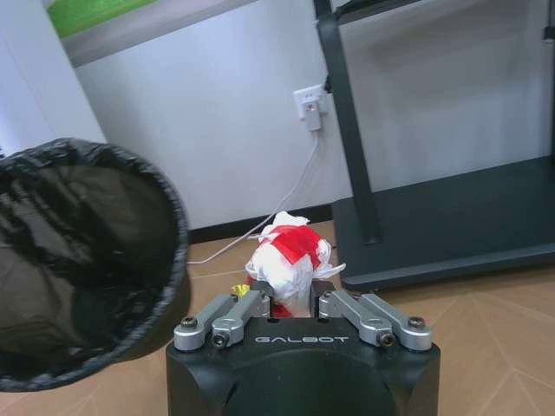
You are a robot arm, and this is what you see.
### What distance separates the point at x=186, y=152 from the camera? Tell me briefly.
Estimated at 113.0 centimetres.

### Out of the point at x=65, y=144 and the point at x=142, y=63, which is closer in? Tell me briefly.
The closer one is the point at x=65, y=144.

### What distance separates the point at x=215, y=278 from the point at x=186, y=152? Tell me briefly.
Around 43.3 centimetres, point to point.

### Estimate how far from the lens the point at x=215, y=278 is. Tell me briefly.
Its depth is about 101.0 centimetres.

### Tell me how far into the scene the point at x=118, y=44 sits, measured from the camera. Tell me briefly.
About 101.4 centimetres from the camera.

